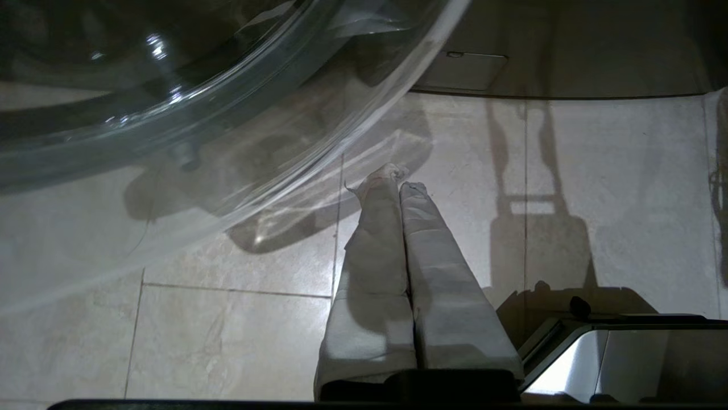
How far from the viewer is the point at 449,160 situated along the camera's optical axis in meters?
0.678

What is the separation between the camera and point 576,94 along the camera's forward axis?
677 mm

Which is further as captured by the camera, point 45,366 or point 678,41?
point 45,366

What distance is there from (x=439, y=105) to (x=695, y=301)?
1.865 feet

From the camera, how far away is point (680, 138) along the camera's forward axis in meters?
0.685

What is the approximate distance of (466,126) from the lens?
2.257 ft

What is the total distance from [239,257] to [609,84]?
0.716 metres

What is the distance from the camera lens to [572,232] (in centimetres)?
65.8

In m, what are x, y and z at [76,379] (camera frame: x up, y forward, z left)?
(-0.286, 0.612, 0.487)

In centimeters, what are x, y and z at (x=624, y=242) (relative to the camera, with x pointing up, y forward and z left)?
(-5.9, 65.4, -46.5)

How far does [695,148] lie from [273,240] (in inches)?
31.41

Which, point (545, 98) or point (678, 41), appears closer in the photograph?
point (678, 41)

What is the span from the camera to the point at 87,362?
2.020 ft

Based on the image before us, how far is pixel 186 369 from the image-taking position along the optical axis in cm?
61.3

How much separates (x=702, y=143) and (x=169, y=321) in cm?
101.9

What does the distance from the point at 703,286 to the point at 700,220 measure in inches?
4.64

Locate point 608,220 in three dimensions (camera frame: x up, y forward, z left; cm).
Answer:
(-1.9, 66.1, -44.0)

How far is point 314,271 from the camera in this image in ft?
2.116

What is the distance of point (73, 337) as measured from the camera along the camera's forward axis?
0.621 m

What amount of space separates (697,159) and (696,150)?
0.018 m

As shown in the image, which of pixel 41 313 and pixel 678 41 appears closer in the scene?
pixel 678 41
